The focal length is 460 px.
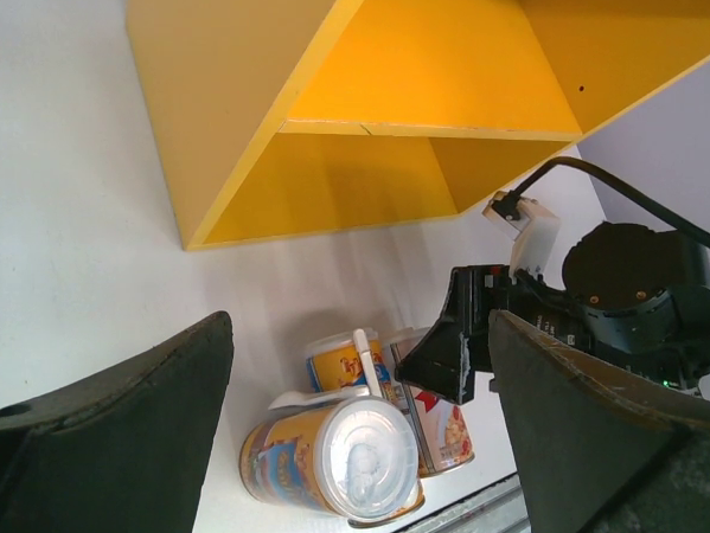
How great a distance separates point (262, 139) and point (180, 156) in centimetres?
13.6

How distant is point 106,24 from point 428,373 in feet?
1.409

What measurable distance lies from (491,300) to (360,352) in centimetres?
10.8

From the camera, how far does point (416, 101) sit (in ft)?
1.025

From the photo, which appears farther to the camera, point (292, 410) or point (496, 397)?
point (496, 397)

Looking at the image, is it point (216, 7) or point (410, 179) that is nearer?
point (216, 7)

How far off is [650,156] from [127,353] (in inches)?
33.69

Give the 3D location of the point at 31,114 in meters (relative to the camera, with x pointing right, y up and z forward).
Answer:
(-0.256, 0.121, 0.367)

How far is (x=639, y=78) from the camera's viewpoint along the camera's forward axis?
1.276 feet

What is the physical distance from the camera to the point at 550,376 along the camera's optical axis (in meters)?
0.097

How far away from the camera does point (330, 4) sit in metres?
0.183

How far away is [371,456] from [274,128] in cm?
19.0

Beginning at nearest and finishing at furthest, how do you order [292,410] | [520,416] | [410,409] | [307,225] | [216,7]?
[520,416] → [216,7] → [292,410] → [410,409] → [307,225]

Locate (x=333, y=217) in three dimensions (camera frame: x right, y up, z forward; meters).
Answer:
(-0.022, 0.051, 0.477)

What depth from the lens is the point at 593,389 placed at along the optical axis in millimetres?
82

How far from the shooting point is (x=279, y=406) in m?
0.352

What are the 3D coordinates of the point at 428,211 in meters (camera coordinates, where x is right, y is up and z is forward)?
(0.088, 0.066, 0.552)

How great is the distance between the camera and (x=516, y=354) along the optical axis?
0.394 feet

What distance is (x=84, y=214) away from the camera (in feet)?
1.188

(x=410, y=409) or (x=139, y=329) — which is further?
(x=410, y=409)

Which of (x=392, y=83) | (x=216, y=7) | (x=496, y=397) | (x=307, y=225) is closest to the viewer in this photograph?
(x=216, y=7)

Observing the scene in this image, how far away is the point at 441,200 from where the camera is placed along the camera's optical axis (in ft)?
1.873

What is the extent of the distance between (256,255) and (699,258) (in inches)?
13.05
